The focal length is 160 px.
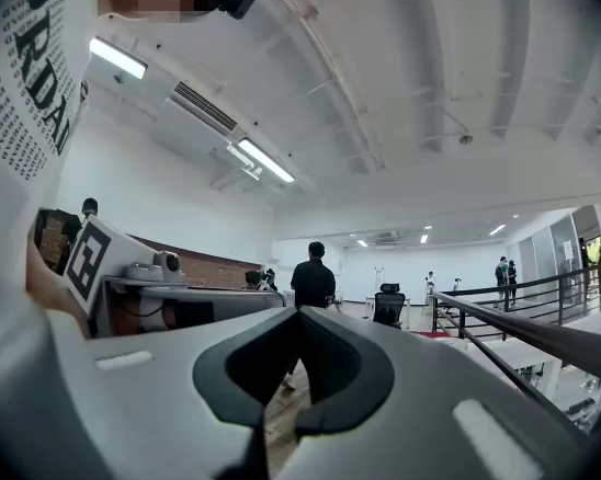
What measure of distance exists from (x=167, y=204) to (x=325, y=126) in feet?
9.601

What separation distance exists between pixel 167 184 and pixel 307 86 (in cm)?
271.9

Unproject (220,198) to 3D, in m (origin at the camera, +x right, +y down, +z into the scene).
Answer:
(-1.660, -0.840, 3.166)

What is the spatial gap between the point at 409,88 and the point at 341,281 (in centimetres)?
624.7

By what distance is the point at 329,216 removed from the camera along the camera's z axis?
3441 millimetres

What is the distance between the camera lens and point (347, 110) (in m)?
1.763

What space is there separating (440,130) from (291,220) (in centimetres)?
354.8

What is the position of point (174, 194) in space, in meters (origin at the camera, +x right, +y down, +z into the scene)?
(-2.221, -0.769, 2.425)

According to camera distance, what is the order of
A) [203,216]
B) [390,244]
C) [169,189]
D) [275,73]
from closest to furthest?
[275,73] → [169,189] → [203,216] → [390,244]

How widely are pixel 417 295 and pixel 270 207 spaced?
587.8 centimetres

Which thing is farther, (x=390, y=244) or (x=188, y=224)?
(x=390, y=244)

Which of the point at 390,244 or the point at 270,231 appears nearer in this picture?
the point at 270,231

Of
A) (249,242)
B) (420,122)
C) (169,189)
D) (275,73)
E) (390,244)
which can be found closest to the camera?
(275,73)

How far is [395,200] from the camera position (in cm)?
270.5

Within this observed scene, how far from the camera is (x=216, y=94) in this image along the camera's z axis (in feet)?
5.207

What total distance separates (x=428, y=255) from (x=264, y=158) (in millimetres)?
6242

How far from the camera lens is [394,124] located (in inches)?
80.56

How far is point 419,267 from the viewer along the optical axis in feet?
17.262

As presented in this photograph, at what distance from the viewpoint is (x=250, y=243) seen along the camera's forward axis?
12.282 ft

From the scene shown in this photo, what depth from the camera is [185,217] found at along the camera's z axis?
2611mm

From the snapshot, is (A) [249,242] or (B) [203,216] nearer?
(B) [203,216]

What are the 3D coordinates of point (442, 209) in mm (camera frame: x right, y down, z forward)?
(2359, -459, 2210)

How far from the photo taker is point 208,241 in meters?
2.969
